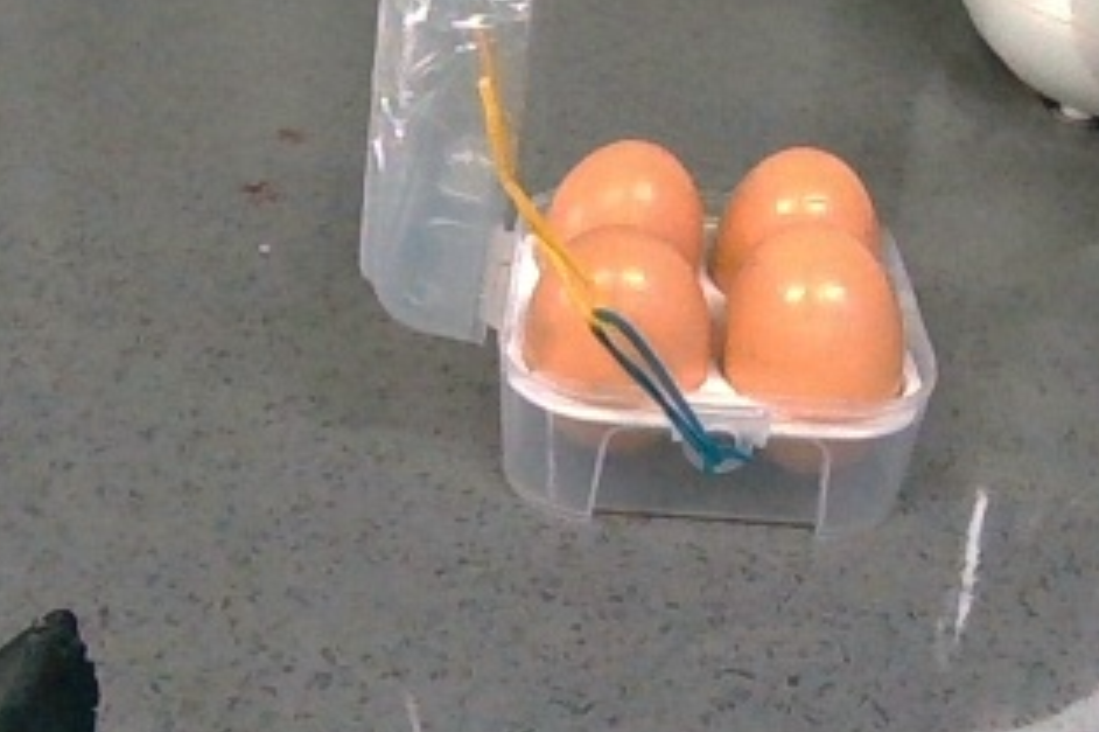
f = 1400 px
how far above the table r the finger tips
around 13.1 cm
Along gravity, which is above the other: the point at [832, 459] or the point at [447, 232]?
the point at [447, 232]
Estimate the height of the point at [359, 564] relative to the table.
around 0.0 cm
